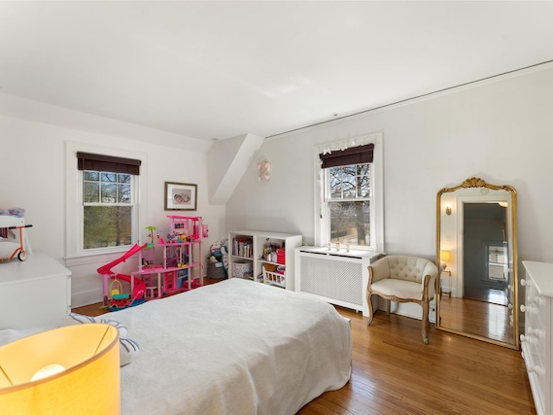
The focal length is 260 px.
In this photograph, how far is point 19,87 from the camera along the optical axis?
8.69ft

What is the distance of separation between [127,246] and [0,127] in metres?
2.00

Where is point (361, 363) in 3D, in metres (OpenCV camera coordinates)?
(0.71, 1.30, 2.15)

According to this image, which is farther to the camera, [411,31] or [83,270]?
[83,270]

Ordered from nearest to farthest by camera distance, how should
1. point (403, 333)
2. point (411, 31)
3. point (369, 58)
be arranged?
point (411, 31) → point (369, 58) → point (403, 333)

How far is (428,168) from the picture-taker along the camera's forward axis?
2902mm

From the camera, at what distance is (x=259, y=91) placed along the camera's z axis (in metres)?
2.72

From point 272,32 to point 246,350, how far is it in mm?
2021

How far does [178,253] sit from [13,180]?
6.98 ft

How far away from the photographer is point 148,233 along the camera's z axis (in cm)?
421

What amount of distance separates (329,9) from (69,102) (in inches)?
118

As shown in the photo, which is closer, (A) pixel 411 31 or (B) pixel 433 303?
(A) pixel 411 31

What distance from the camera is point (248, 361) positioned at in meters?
1.32

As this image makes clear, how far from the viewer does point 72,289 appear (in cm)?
354

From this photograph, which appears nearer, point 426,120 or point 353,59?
point 353,59

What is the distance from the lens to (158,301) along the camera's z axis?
6.71 ft

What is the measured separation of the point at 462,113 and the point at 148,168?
4274 millimetres

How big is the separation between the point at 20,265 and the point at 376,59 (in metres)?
3.46

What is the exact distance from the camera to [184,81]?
2502 mm

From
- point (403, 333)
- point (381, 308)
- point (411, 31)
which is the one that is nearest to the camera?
point (411, 31)

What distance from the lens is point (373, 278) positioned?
2.86 meters

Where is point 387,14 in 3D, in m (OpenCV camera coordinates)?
(0.71, -1.23, 1.64)

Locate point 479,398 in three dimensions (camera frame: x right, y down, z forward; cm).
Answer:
(137, 129, 172)
